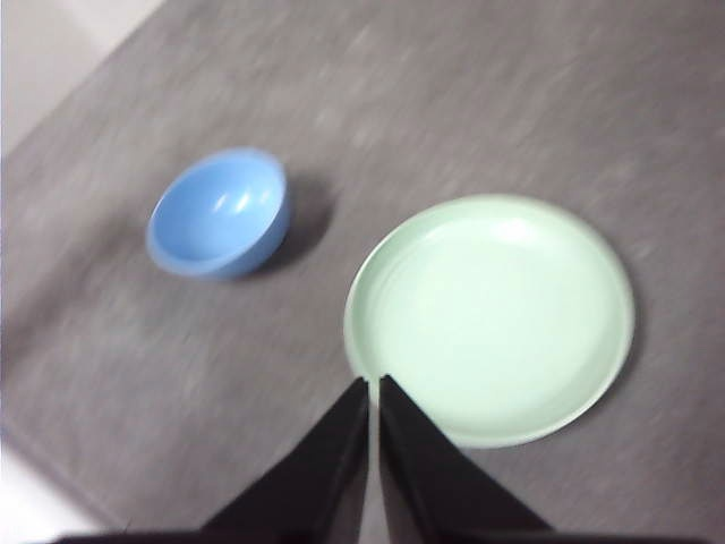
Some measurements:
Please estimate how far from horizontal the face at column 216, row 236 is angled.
about 23°
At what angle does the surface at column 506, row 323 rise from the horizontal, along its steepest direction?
about 1°
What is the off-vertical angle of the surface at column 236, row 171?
about 26°
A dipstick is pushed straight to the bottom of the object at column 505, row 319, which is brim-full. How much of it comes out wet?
about 0.018 metres
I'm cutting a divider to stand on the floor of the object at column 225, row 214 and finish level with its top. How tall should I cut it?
about 0.050 metres
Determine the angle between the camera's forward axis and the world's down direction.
about 36°
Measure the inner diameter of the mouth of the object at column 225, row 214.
about 0.128 metres
